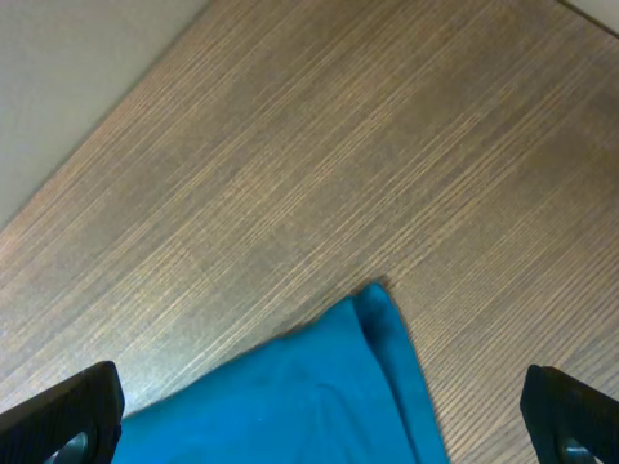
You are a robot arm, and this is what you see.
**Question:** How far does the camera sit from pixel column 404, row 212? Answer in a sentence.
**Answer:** The camera sees pixel column 404, row 212 at a depth of 28.3 cm.

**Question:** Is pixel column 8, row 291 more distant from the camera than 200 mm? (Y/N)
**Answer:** Y.

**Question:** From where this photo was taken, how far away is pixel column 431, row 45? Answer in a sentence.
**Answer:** Seen from the camera, pixel column 431, row 45 lies at a depth of 29.8 cm.

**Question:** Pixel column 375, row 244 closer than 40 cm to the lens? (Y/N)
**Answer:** Y.

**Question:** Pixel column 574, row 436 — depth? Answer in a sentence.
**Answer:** In this image, the depth of pixel column 574, row 436 is roughly 7.5 cm.

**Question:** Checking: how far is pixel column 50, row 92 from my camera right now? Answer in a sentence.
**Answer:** Pixel column 50, row 92 is at a depth of 32.5 cm.

